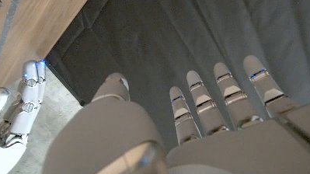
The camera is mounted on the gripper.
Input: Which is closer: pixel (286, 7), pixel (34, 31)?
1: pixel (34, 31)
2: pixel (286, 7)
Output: 2: pixel (286, 7)
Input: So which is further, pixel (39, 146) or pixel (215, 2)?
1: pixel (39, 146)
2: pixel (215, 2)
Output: 1: pixel (39, 146)
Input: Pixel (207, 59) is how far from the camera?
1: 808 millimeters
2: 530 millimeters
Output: 2: 530 millimeters
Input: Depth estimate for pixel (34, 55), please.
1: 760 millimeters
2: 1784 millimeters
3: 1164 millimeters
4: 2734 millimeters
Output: 1: 760 millimeters
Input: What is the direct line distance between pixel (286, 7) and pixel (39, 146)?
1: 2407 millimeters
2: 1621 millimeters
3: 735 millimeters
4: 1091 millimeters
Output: 4: 1091 millimeters
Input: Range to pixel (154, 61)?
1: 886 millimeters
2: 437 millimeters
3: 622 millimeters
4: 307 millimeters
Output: 3: 622 millimeters
